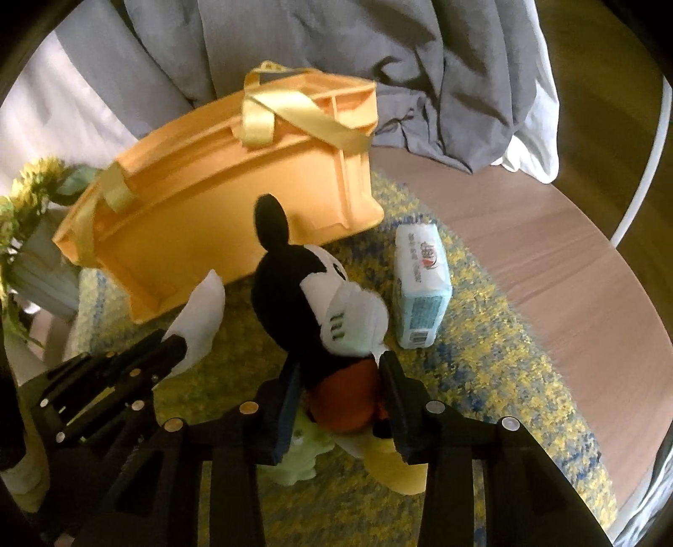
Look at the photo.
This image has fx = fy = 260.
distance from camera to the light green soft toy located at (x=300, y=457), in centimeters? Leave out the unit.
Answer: 11.9
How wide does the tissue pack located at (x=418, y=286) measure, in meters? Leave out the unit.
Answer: 0.030
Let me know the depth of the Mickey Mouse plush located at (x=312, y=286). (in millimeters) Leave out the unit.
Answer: 109
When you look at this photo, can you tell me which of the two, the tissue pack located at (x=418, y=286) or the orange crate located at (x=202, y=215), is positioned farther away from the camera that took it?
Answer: orange crate
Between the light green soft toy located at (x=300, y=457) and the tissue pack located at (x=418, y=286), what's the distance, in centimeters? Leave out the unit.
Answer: 11.0
